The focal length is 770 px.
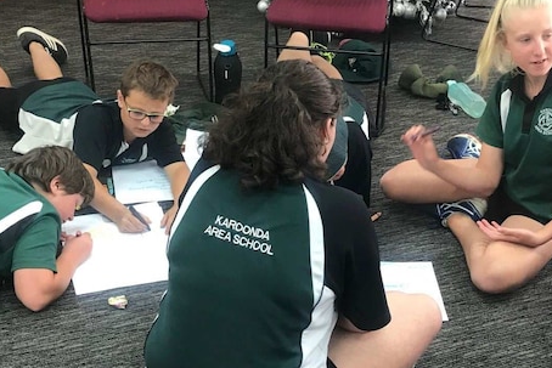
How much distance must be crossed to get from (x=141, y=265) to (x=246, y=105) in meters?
0.98

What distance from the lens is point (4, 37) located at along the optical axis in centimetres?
404

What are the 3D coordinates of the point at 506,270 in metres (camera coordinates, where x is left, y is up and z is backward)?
(-0.64, -0.24, -2.09)

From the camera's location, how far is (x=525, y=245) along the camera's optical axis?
2129 millimetres

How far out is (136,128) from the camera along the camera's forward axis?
2460mm

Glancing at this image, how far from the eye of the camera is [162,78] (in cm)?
236

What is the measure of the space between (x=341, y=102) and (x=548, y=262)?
1139 millimetres

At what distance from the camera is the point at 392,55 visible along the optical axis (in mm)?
3889

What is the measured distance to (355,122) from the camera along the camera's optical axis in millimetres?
2479

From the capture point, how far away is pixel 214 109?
10.3ft

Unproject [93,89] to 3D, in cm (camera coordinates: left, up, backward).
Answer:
(77, 40, -337)

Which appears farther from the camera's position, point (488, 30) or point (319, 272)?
point (488, 30)

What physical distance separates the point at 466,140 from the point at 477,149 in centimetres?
5

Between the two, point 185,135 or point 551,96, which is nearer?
point 551,96

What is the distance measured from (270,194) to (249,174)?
50mm

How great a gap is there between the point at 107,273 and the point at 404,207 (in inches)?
39.0

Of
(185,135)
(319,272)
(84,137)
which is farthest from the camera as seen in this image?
(185,135)

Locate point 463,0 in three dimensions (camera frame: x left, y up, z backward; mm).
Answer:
(-1123, 1094, -4598)

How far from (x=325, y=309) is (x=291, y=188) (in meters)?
0.24

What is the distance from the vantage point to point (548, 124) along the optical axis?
2046 mm

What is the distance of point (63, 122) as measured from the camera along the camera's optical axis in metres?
2.71

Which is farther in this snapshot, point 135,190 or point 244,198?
point 135,190

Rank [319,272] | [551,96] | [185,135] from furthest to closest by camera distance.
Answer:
[185,135]
[551,96]
[319,272]
